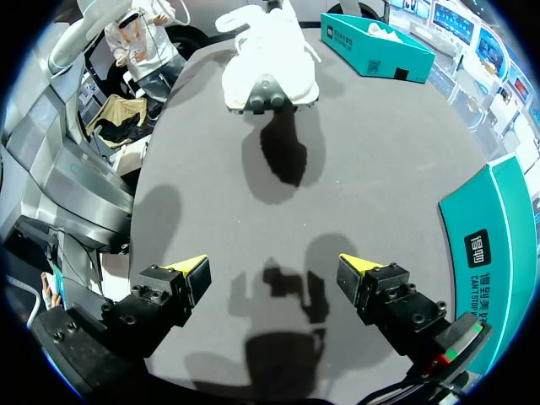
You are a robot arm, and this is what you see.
[INFO] camera depth of point [150, 257]: 25.9 cm
[INFO] far object point [296, 148] vs the sneaker at [266, 59]: point [296, 148]
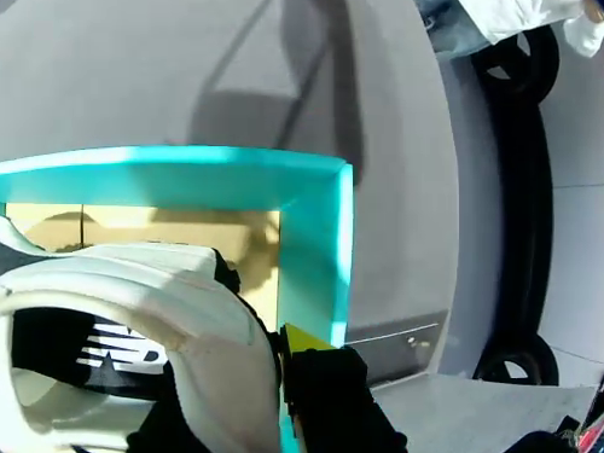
[INFO] camera depth of the box wall at [314, 245]: 16.2 cm
[INFO] far object point [215, 75] vs point [329, 22]: point [329, 22]
